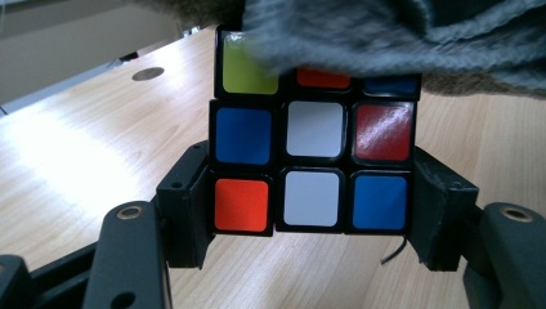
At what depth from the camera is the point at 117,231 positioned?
6.5cm

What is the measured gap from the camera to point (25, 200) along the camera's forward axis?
0.237 meters

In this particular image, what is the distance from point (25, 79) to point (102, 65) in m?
0.346

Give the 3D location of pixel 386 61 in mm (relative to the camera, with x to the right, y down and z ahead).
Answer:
(36, -29, 87)

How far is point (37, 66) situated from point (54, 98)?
1155 millimetres

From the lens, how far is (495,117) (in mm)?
260

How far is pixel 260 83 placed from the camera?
0.083m

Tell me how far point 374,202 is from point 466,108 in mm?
254

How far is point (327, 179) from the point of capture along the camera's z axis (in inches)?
3.40

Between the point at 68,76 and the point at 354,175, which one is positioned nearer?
the point at 354,175

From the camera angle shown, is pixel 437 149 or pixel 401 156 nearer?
pixel 401 156

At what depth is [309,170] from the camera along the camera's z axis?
0.087 metres

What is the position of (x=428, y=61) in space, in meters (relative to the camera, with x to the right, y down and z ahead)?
(0.048, -0.029, 0.086)

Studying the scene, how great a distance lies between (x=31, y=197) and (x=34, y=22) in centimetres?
137.2

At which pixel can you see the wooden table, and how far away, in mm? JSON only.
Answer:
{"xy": [79, 147], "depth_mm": 291}

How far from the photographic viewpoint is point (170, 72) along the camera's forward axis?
42.1cm

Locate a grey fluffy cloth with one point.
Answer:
(388, 39)

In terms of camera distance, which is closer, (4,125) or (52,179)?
(52,179)

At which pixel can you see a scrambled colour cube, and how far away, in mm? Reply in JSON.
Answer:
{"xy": [312, 160], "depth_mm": 87}

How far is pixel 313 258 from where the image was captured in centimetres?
17.0
